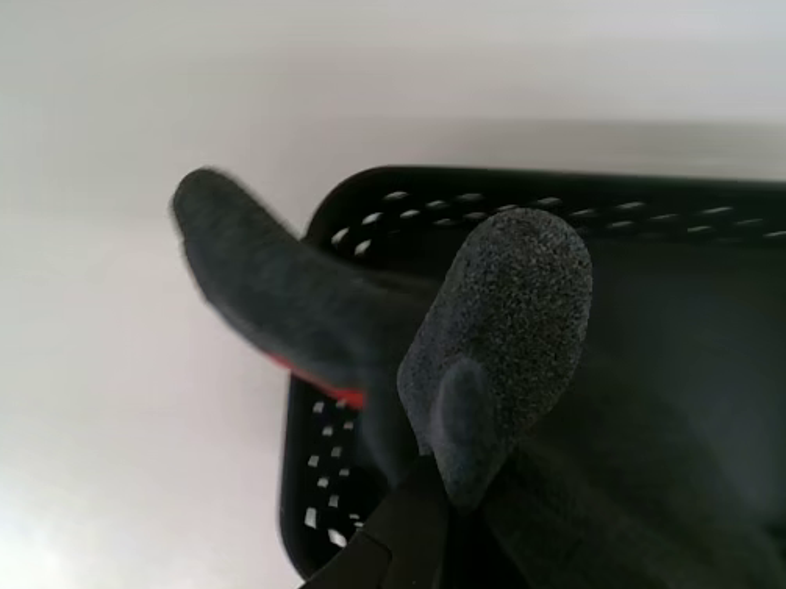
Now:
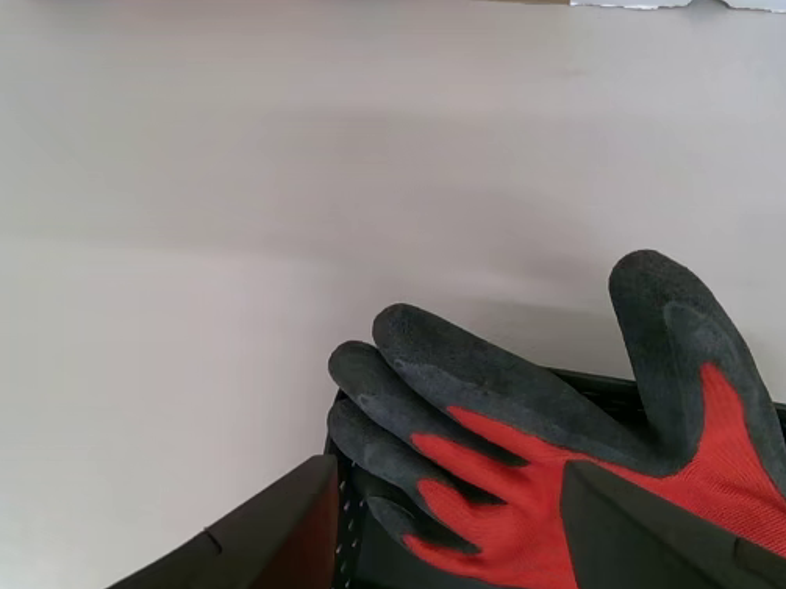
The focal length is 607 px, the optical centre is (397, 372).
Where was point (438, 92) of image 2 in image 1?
out of view
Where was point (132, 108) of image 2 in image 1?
out of view
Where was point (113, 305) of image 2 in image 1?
[45, 168]
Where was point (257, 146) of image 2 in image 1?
out of view
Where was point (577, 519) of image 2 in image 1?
on the gripper
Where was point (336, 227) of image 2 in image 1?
[300, 41]
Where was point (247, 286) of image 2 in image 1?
[199, 129]
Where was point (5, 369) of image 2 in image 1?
out of view
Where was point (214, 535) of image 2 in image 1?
on the gripper
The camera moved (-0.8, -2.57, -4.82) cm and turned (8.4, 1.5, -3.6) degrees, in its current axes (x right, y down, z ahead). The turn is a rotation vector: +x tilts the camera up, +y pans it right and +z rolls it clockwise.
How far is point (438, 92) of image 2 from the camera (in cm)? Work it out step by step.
In image 1: out of view, so can't triangulate
Estimated depth ≈ 30.4 cm
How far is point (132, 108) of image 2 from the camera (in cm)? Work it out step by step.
In image 1: out of view, so can't triangulate
Estimated depth ≈ 34.0 cm
